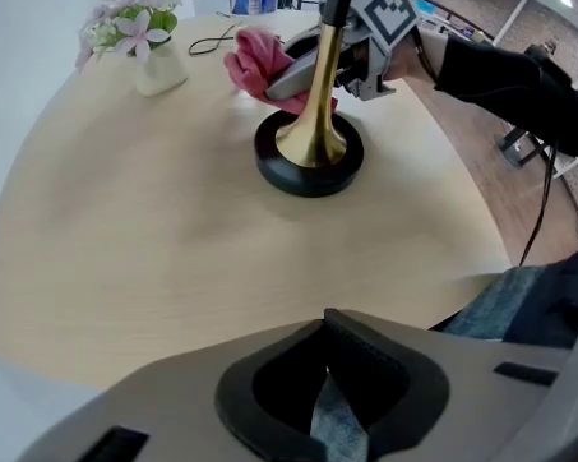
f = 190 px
Question: How far back from the lens is the brass stem at (323, 86) (mm)?
Answer: approx. 136 millimetres

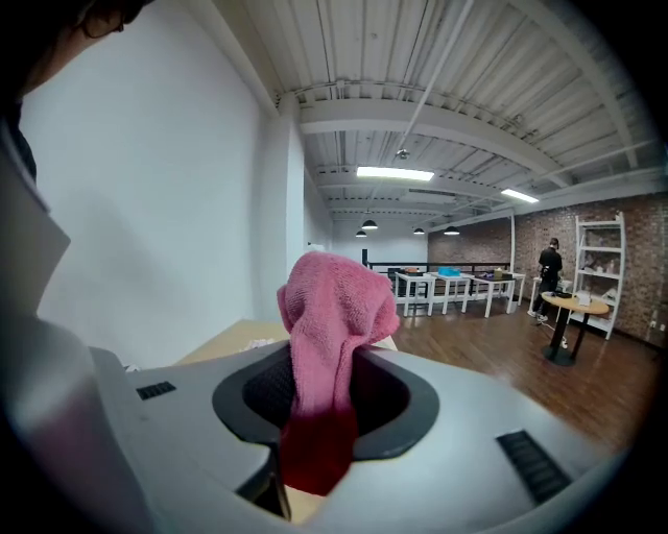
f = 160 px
Question: How far back from the lens is point (372, 242) (mm)?
Answer: approx. 4531 millimetres

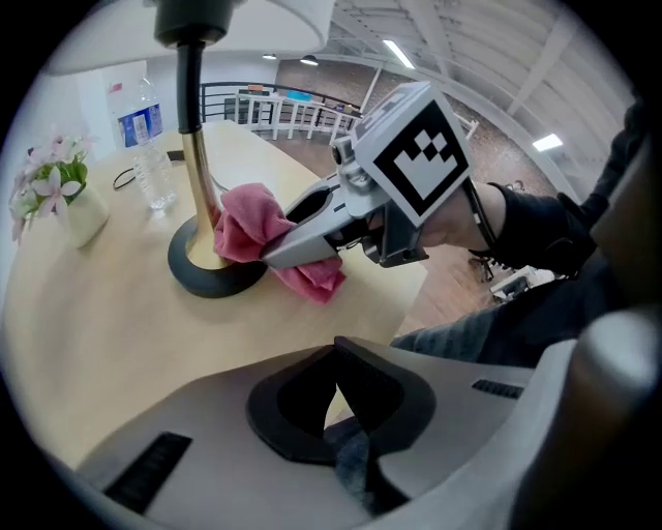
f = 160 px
Question: How far back from the lens is point (325, 322) (mm)?
Answer: approx. 170 millimetres

